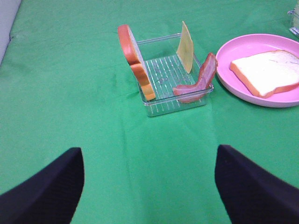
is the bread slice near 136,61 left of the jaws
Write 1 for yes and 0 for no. 1
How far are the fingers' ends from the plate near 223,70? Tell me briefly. The fingertips are 43.1 centimeters from the plate near 223,70.
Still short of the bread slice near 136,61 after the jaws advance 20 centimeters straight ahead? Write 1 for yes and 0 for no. 1
